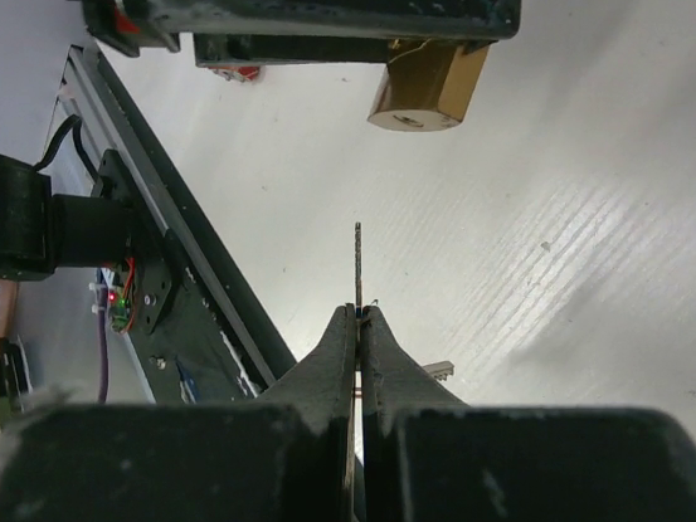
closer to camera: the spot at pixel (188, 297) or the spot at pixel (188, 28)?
spot at pixel (188, 28)

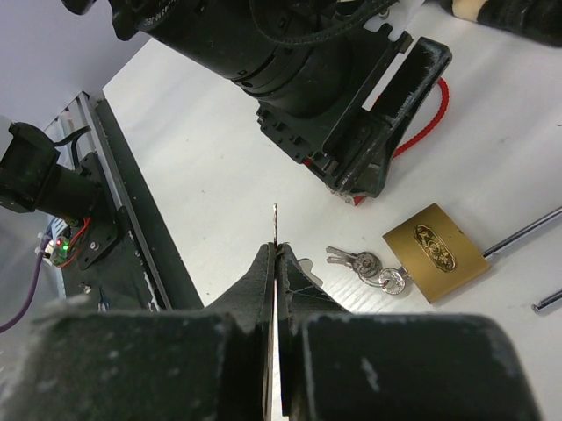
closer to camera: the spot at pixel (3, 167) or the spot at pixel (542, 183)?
spot at pixel (542, 183)

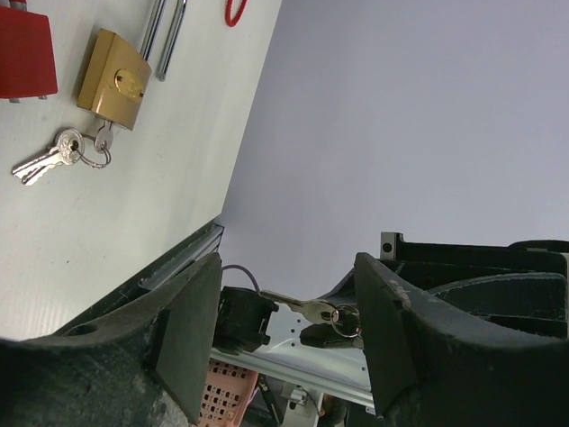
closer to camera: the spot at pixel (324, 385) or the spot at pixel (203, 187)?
spot at pixel (203, 187)

